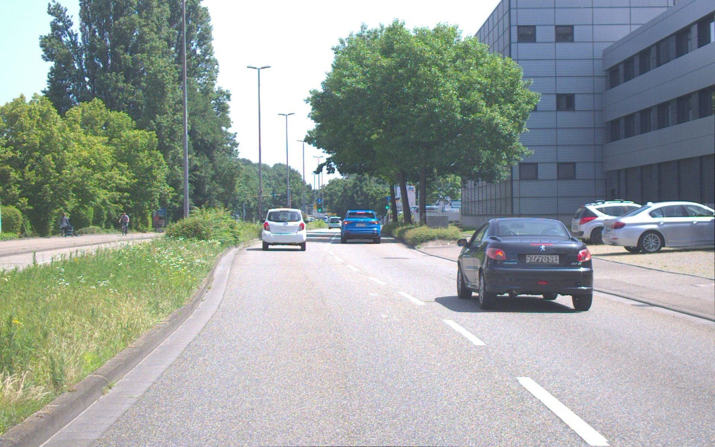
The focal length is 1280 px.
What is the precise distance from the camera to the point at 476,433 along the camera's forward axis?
8881 mm

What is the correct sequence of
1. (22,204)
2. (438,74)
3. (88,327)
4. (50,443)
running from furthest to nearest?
(22,204), (438,74), (88,327), (50,443)

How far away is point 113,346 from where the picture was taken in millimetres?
11988

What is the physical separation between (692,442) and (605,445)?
0.60 metres

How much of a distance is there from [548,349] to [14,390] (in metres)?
6.95

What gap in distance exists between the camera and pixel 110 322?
1343 cm

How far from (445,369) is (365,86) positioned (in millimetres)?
51958

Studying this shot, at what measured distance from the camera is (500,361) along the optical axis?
12.8m

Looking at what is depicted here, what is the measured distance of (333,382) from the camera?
1132cm

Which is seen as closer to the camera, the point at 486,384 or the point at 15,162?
the point at 486,384

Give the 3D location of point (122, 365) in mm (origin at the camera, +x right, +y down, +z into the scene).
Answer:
(-2068, 1291, 11337)

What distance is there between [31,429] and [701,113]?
59.0 m

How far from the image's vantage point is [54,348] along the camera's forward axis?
1040cm

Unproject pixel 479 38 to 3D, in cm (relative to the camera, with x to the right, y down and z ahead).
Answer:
(632, -914, 6505)

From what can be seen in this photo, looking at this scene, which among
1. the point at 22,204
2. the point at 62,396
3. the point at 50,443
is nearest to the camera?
the point at 50,443

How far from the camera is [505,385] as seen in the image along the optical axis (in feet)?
36.7

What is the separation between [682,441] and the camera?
27.9 feet

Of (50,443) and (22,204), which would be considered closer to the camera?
(50,443)

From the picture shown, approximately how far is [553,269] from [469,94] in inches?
1792

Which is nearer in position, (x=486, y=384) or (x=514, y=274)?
(x=486, y=384)

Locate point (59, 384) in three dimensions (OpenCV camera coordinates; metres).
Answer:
(-2.17, 1.20, 9.33)

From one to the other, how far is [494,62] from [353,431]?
5807 cm

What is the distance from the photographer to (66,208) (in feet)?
260
